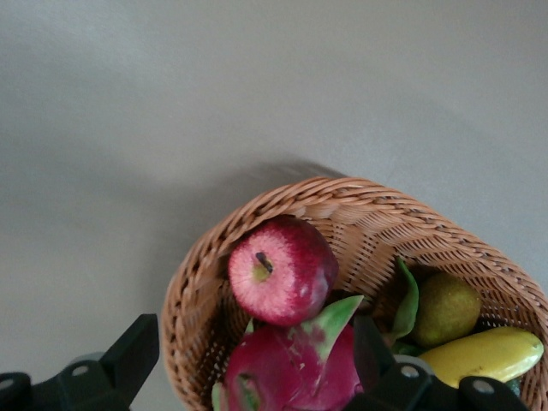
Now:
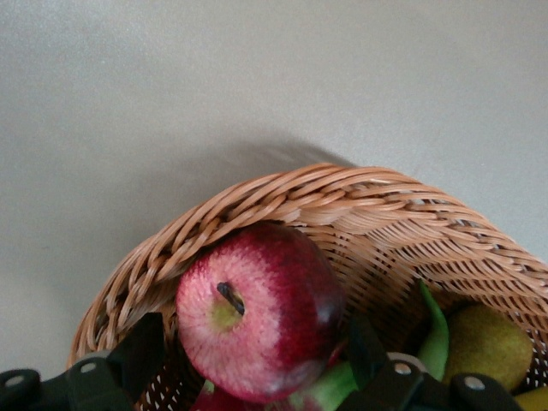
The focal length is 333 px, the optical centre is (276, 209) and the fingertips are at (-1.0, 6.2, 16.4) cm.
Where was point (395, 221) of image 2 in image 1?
[370, 212]
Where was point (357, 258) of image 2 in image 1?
[350, 241]
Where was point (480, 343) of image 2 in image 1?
[440, 298]
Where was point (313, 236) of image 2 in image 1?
[317, 227]
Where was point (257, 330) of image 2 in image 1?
[281, 277]
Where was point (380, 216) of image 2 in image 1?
[359, 209]
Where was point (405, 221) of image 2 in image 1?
[377, 212]
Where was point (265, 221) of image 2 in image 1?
[283, 215]
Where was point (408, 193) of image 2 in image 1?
[375, 192]
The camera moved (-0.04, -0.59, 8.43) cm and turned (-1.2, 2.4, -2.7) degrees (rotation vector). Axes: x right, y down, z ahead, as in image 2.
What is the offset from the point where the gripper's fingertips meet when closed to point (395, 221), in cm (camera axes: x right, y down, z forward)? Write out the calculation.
Match in image 1: (370, 212)
Lens distortion: small
Without the rotation = (370, 212) rotated by (1.2, -2.4, 2.7) degrees = (355, 209)
Disparity in x = 355 - 395 = -40 px
Pixels from centre = 355 - 276 = 79 px
Depth = (focal length * move right - pixels from centre * move ahead) / disparity = (333 * (-0.04) - 79 * 8.43) / (-40) = (-13.32 - 665.97) / (-40) = -679.29 / (-40) = 17.0 cm
Right of the camera = (x - centre x) * depth / focal length = (395 - 276) * 17.0 / 333 = 6.1 cm
Down from the camera = (y - centre y) * depth / focal length = (221 - 209) * 17.0 / 333 = 0.6 cm
From the fingertips = (right, down, depth) - fingertips = (6.1, 0.6, 17.0) - (-1.0, 6.2, 16.4) = (7.1, -5.6, 0.6) cm
Between the fingers? no
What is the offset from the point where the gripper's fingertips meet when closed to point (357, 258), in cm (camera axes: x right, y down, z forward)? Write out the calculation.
Match in image 1: (350, 241)
Lens distortion: small
Without the rotation = (350, 241) rotated by (1.2, -2.4, 2.7) degrees = (334, 237)
Disparity in x = 334 - 357 = -23 px
Pixels from centre = 334 - 276 = 58 px
Depth = (focal length * move right - pixels from centre * move ahead) / disparity = (333 * (-0.04) - 58 * 8.43) / (-23) = (-13.32 - 488.94) / (-23) = -502.26 / (-23) = 21.8 cm
Right of the camera = (x - centre x) * depth / focal length = (357 - 276) * 21.8 / 333 = 5.3 cm
Down from the camera = (y - centre y) * depth / focal length = (258 - 209) * 21.8 / 333 = 3.2 cm
From the fingertips = (right, down, depth) - fingertips = (5.3, 3.2, 21.8) - (-1.0, 6.2, 16.4) = (6.3, -3.0, 5.4) cm
Between the fingers? no
